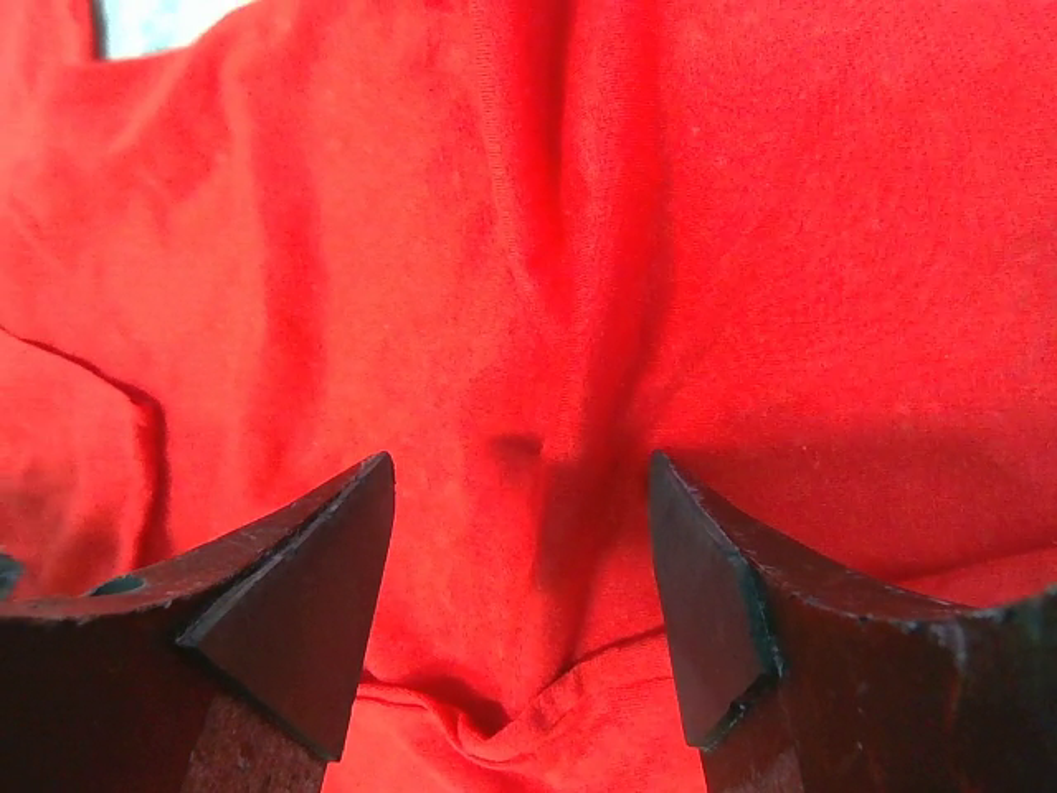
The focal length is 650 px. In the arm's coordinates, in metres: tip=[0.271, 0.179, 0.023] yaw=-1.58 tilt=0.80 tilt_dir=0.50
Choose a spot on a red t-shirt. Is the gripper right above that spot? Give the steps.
Red t-shirt: at (522, 246)
Where the gripper would land: (541, 460)
Gap right in the picture ~ -0.003 m
Gap up in the picture ~ 0.051 m
Picture right, in the arm's axes = (cos(yaw), sin(yaw)) = (cos(-1.58), sin(-1.58)) = (-0.009, -1.000)
Picture up, in the arm's axes = (-sin(yaw), cos(yaw)) = (1.000, -0.009)
Move = gap right * picture right + gap up * picture up = -0.003 * (-0.009, -1.000) + 0.051 * (1.000, -0.009) = (0.051, 0.003) m
New position = tip + move = (0.271, 0.179) + (0.051, 0.003) = (0.322, 0.182) m
Distance to move = sqrt(0.051**2 + 0.003**2) = 0.051 m
Lined up (within 0.02 m)? 0.051 >= 0.02, so no
